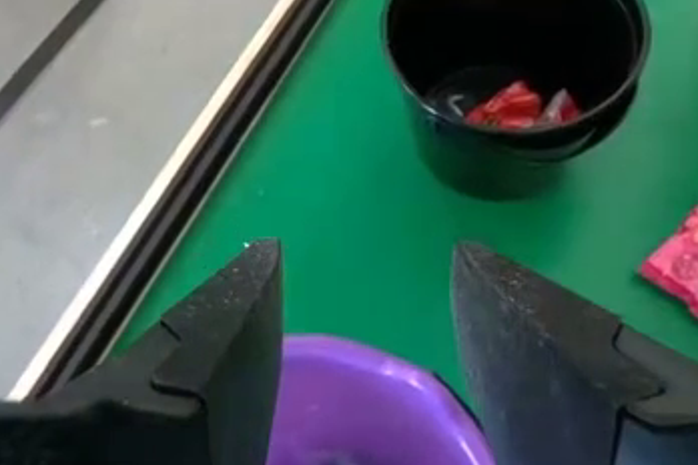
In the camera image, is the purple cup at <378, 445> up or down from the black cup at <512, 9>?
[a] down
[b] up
a
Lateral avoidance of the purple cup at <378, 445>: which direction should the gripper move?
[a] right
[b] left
b
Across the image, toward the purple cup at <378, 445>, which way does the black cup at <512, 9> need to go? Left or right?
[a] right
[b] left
b
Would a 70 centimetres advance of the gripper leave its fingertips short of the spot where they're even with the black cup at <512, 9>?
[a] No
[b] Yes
a
